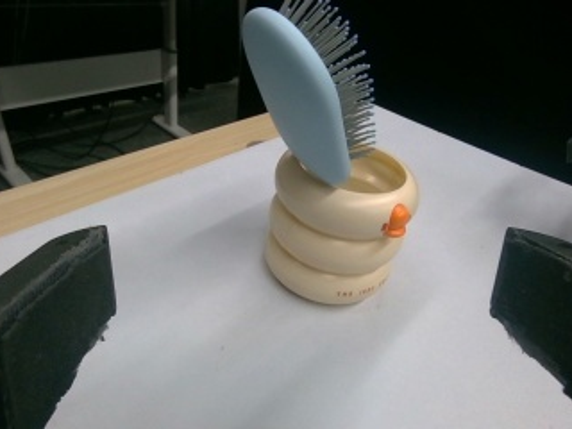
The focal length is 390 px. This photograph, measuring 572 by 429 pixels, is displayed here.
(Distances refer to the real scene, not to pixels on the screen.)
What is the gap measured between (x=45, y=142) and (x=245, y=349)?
176.2 cm

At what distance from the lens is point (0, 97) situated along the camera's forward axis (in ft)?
4.306

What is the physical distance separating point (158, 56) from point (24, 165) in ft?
2.359

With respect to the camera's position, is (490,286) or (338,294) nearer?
(338,294)

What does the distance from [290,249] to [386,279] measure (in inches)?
4.11

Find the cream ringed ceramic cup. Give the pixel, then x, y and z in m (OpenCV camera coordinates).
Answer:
(340, 235), at (0.035, 0.013, 0.253)

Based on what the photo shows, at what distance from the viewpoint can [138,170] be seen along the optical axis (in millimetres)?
440

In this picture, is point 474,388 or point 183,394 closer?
point 183,394

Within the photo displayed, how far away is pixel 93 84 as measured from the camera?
154.1 centimetres

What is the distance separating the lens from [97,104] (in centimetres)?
195.4

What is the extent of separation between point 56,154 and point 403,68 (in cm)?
138.2

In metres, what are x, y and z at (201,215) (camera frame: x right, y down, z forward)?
(-0.080, 0.001, 0.362)

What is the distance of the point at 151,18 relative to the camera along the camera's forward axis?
1723 millimetres

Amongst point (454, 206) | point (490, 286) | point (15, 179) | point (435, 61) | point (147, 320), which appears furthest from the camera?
point (15, 179)

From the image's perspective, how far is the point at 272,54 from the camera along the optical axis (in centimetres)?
17.7

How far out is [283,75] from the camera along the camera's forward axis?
0.596ft

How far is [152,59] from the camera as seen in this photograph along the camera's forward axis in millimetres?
1670

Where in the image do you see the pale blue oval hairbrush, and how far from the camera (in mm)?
(310, 92), 176 mm

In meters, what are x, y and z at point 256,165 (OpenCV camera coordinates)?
(-0.035, -0.057, 0.452)
